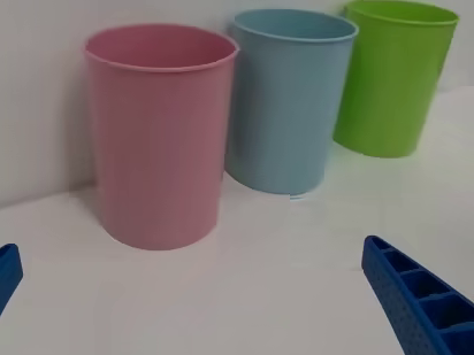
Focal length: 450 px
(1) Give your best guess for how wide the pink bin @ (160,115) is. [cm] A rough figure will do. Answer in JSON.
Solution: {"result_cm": 14}
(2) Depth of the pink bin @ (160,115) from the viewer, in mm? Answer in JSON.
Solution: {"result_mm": 439}
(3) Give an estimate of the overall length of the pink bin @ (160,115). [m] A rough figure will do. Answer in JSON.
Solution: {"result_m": 0.27}
